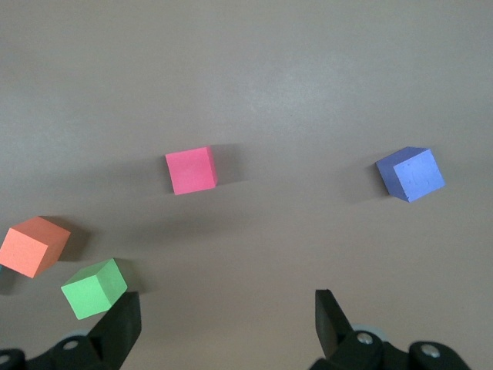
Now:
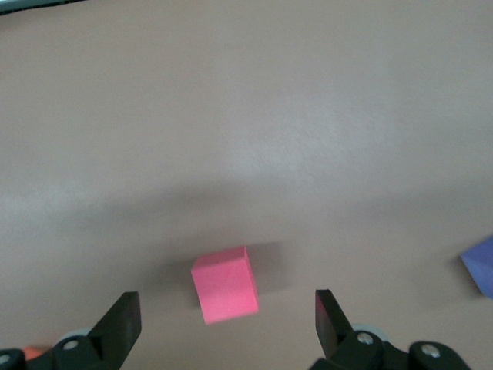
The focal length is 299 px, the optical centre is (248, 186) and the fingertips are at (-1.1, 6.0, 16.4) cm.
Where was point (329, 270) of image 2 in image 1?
[275, 168]
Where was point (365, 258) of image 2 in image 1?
[304, 161]
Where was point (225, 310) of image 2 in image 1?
[190, 185]
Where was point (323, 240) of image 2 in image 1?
[272, 144]
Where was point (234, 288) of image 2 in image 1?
[198, 172]
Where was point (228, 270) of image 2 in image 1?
[193, 156]
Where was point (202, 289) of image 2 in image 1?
[173, 169]
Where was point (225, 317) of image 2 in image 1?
[190, 190]
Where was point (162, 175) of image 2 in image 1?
[145, 85]
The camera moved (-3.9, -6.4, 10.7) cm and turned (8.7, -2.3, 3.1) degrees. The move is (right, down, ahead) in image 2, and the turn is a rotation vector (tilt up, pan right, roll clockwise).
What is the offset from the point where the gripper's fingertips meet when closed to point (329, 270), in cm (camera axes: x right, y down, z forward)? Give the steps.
Same point in image 1: (275, 168)
Lens distortion: small
With the camera's turn undone = (275, 168) rotated by (-8.7, 2.3, -3.1) degrees = (287, 212)
Shift in y = 212 - 270 = -58 px
Pixels from centre = 212 - 186 = 26 px
Depth = (focal length * move down - pixels from centre * move ahead) / shift = (299 * (-6.4) - 26 * 10.7) / (-58) = (-1913.6 - 278.2) / (-58) = -2191.8 / (-58) = 37.8 cm
Right of the camera = (x - centre x) * depth / focal length = (329 - 248) * 37.8 / 299 = 10.2 cm
Down from the camera = (y - centre y) * depth / focal length = (270 - 186) * 37.8 / 299 = 10.6 cm
Offset = (right, down, depth) - fingertips = (10.2, 10.6, 37.8) - (-1.1, 6.0, 16.4) = (11.3, 4.6, 21.4) cm
Between the fingers? no
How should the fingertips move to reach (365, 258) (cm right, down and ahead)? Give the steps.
Same point in image 1: (304, 161)
Lens distortion: small
With the camera's turn undone = (304, 161) rotated by (-8.7, 2.3, -3.1) degrees = (316, 203)
Shift in y = 203 - 258 = -55 px
Pixels from centre = 203 - 186 = 17 px
Depth = (focal length * move down - pixels from centre * move ahead) / shift = (299 * (-6.4) - 17 * 10.7) / (-55) = (-1913.6 - 181.9) / (-55) = -2095.5 / (-55) = 38.1 cm
Right of the camera ~ 15.0 cm
Down from the camera ~ 9.3 cm
Offset = (right, down, depth) - fingertips = (15.0, 9.3, 38.1) - (-1.1, 6.0, 16.4) = (16.1, 3.3, 21.7) cm
Between the fingers? no
